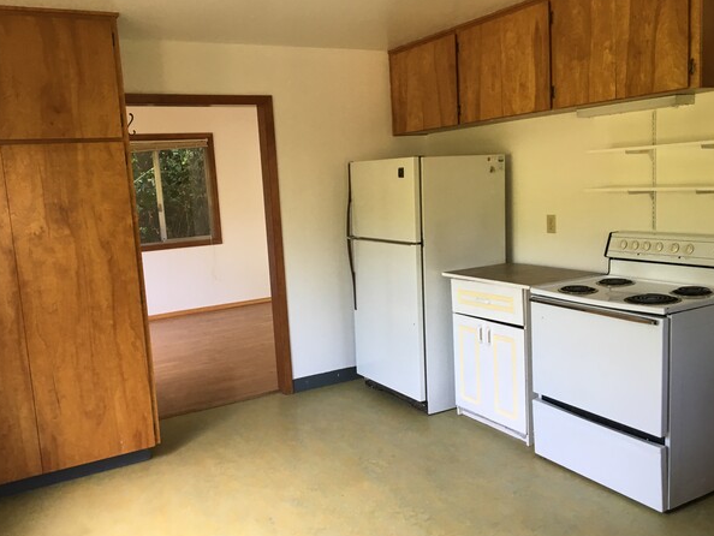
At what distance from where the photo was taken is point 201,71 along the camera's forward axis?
381 centimetres

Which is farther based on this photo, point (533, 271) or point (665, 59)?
point (533, 271)

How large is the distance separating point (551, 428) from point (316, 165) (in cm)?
229

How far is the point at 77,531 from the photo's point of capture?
8.80ft

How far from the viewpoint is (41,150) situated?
2.91m

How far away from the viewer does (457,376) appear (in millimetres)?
3665

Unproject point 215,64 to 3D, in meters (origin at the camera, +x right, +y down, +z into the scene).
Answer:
(-0.89, -1.28, 3.85)

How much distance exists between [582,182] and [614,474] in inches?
62.6

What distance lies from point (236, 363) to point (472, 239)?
2.35 m

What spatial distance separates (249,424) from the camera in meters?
3.78

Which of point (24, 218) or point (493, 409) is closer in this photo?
point (24, 218)

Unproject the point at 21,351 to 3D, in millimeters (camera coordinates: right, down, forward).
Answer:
(-1631, 406, 2952)

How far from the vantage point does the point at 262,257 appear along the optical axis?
7563 mm

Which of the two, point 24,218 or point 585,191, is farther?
point 585,191

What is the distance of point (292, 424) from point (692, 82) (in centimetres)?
274

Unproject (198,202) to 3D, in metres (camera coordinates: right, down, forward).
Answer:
(-1.86, -0.77, 7.20)

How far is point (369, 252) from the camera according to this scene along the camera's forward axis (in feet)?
13.3

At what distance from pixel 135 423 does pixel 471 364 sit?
1885mm

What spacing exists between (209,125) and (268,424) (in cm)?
432

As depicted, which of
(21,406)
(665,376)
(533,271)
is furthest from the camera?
(533,271)

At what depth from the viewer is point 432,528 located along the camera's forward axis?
2.56 meters

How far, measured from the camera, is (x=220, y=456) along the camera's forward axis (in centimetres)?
336

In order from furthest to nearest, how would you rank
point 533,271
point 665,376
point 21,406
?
point 533,271 > point 21,406 > point 665,376
